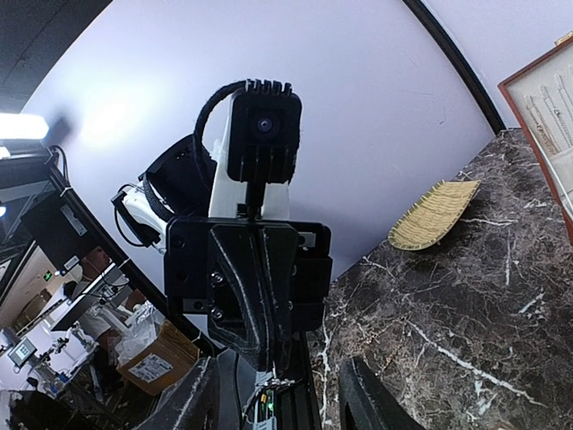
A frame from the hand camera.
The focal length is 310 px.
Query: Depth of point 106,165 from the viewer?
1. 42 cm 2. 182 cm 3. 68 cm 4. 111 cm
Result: 3
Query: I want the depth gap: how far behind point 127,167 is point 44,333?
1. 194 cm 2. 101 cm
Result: 1
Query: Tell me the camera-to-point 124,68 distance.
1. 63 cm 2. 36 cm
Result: 1
